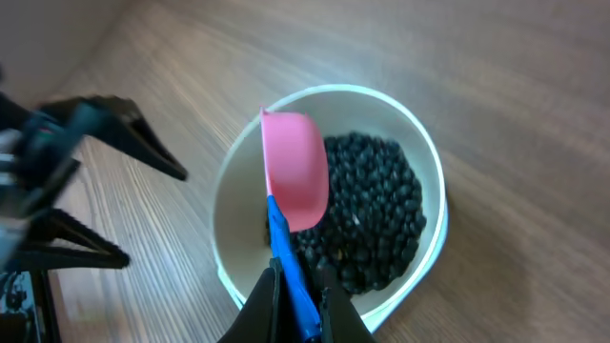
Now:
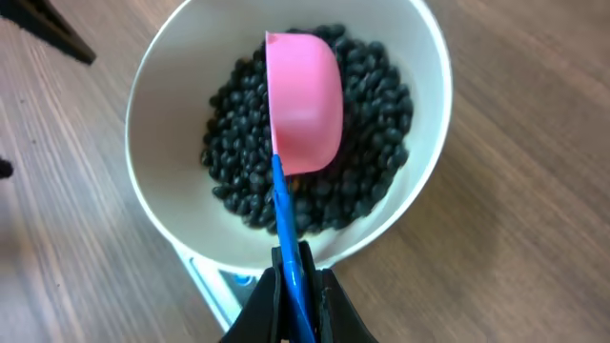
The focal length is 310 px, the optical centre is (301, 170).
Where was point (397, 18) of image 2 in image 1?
[399, 124]
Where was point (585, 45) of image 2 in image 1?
[570, 112]
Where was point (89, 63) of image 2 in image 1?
[182, 179]
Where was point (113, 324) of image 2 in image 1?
out of view
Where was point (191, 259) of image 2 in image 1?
hidden
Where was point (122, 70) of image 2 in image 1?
[195, 173]
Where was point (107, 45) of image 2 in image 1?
[183, 154]
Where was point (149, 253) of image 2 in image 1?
[223, 325]
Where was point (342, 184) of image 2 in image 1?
[377, 251]
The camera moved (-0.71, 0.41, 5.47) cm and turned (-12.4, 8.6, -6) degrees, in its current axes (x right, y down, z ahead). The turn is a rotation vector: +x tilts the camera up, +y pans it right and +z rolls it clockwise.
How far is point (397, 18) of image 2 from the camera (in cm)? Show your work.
Same point in image 1: (399, 124)
Lens distortion: small
With the camera's turn undone = (399, 124) rotated by (12.4, -8.6, 6) degrees = (361, 64)
Disparity in y = 64 - 18 = 46 px
Pixels from centre = 64 - 170 = -106 px
Depth = (focal length * move down - pixels from centre * move ahead) / disparity = (310 * 0.41 - (-106) * 5.47) / 46 = (127.1 - (-579.82)) / 46 = 706.92 / 46 = 15.4 cm
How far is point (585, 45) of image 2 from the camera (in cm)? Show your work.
Same point in image 1: (570, 112)
Lens distortion: small
With the camera's turn undone = (570, 112) rotated by (12.4, -8.6, 6) degrees = (516, 75)
Disparity in x = 516 - 585 = -69 px
Pixels from centre = 516 - 301 = 215 px
Depth = (focal length * move right - pixels from centre * move ahead) / disparity = (310 * (-0.71) - 215 * 5.47) / (-69) = (-220.1 - 1176.05) / (-69) = -1396.15 / (-69) = 20.2 cm
